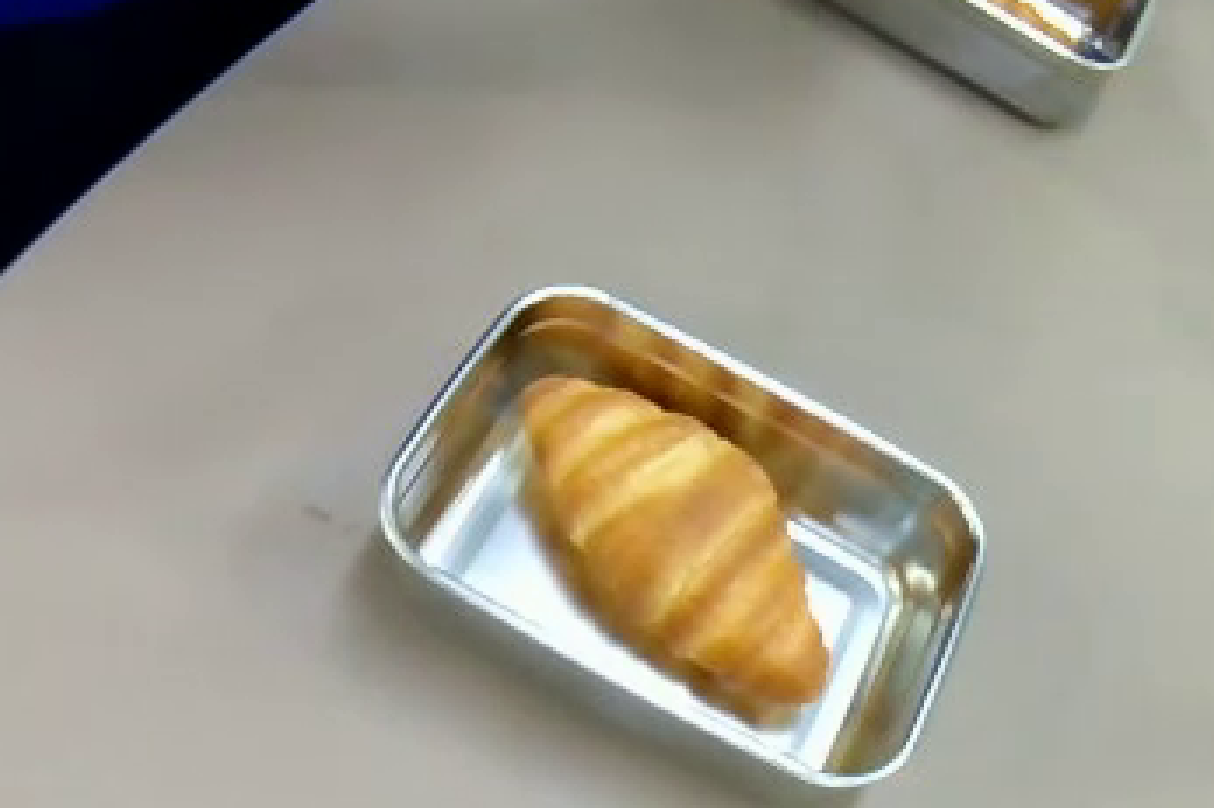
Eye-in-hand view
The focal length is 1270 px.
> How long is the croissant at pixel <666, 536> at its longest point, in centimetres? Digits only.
12.4
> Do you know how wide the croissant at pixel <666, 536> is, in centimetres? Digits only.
7.7
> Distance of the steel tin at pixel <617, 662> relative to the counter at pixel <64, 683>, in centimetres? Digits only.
18.7
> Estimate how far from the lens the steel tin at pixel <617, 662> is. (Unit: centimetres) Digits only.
42.9
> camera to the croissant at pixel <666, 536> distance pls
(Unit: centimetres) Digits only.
41.5
